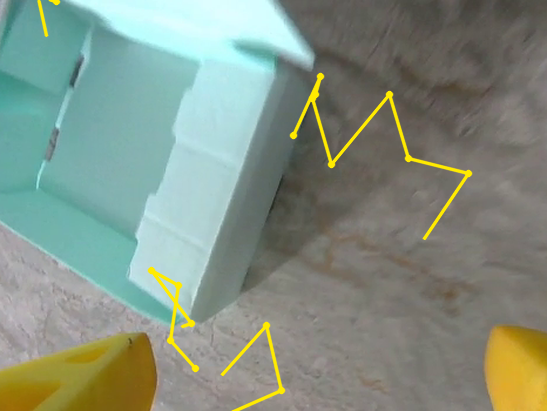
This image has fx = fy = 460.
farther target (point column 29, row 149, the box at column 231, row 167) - Point column 29, row 149.
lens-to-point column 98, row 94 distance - 265 mm.
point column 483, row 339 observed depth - 167 mm.
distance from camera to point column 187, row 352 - 229 mm.
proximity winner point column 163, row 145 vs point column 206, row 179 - Point column 206, row 179.
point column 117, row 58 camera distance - 259 mm.
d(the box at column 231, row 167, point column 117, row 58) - 133 mm.
